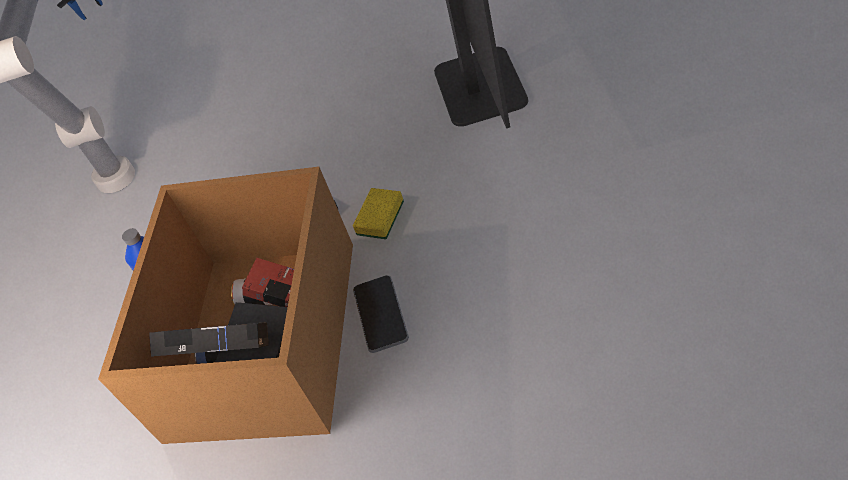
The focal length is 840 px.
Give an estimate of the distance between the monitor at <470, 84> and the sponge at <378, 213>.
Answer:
From the monitor at <470, 84> to the sponge at <378, 213> it is 0.38 metres.
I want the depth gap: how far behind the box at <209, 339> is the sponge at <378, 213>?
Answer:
The camera's distance to the sponge at <378, 213> is greater than its distance to the box at <209, 339> by 0.30 metres.
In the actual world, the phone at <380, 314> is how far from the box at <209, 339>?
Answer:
The box at <209, 339> lies at a distance from the phone at <380, 314> of about 0.31 metres.
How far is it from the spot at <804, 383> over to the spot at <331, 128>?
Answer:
As the crow flies, the spot at <804, 383> to the spot at <331, 128> is 1.09 metres.
